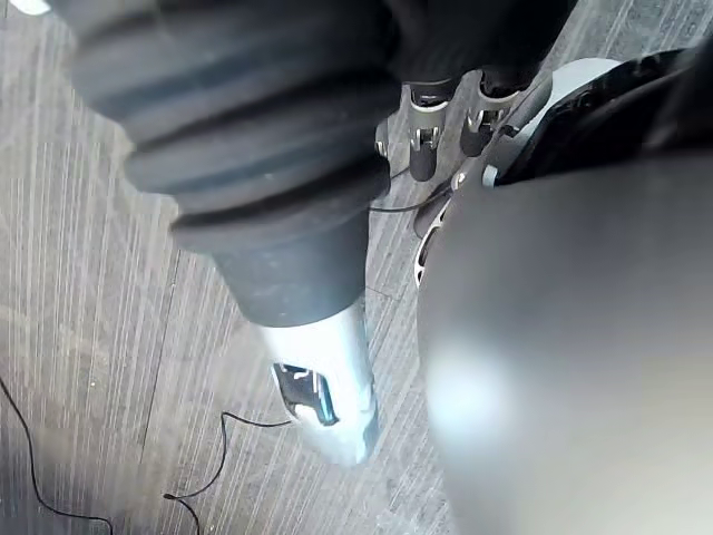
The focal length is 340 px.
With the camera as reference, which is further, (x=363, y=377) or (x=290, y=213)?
(x=363, y=377)

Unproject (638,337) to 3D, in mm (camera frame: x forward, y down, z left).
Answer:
(71, 12, -62)

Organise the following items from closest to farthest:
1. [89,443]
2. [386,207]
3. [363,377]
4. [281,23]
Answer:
[281,23] < [363,377] < [386,207] < [89,443]

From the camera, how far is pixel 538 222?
0.324ft

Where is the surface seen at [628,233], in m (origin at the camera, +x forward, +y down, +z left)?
(0.078, -0.011, -0.066)

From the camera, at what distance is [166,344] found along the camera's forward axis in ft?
2.585

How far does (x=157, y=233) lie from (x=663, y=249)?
81.8 cm

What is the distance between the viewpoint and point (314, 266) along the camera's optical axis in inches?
2.85

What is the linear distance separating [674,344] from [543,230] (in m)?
0.042

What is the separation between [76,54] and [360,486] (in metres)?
0.909

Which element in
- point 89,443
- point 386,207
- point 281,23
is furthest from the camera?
point 89,443

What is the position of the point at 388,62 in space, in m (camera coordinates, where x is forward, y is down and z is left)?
(0.084, -0.055, -0.010)

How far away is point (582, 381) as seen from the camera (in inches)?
3.00

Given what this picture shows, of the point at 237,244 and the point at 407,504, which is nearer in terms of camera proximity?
the point at 237,244

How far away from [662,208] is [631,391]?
4.2cm

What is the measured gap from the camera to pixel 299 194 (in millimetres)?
61

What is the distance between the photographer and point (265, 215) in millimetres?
61

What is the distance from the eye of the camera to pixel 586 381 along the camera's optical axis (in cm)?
7.5

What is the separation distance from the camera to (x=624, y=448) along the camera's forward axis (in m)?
0.069

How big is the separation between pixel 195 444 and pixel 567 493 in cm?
94.7

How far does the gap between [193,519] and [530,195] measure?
1136 mm

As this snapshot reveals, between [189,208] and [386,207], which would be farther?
[386,207]

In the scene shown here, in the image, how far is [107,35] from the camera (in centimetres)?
6.0
